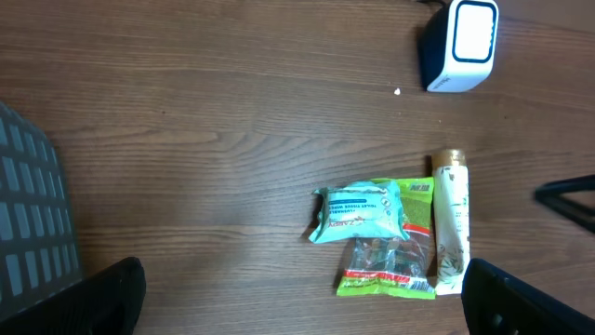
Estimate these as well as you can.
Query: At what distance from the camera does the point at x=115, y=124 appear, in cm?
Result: 38.0
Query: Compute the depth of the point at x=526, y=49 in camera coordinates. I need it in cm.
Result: 56.8
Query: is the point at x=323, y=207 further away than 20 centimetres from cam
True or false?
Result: true
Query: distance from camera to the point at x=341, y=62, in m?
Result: 0.470
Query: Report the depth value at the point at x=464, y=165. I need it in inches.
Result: 17.3
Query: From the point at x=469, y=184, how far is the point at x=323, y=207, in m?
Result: 0.266
